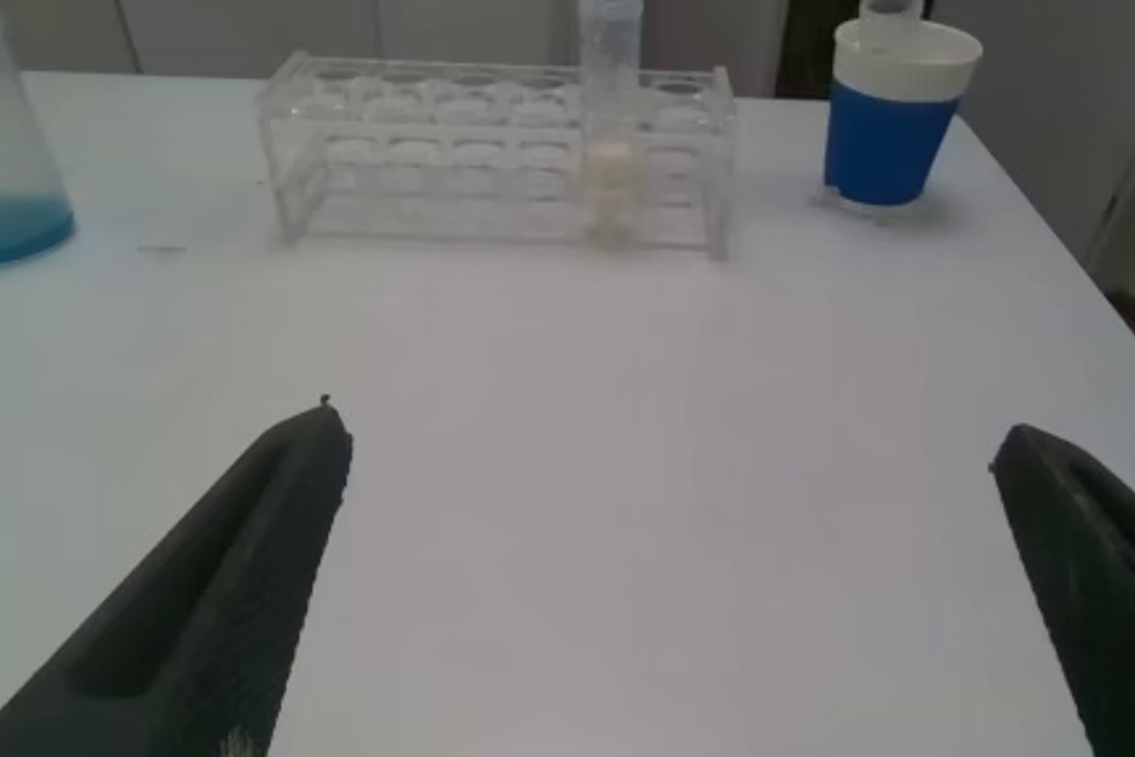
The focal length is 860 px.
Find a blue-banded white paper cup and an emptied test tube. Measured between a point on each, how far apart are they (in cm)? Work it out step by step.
Blue-banded white paper cup: pixel (907, 61), depth ≈ 43.4 cm
Emptied test tube: pixel (616, 156), depth ≈ 43.1 cm
Difference in the image plane ≈ 15.8 cm
Depth difference = 43.4 - 43.1 = 0.3 cm
Straight-line distance = sqrt(difference in the image plane^2 + depth difference^2) = sqrt(15.8^2 + 0.3^2) = 15.8 cm
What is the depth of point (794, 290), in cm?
43.3
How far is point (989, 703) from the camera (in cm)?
25.9
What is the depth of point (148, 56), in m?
1.315
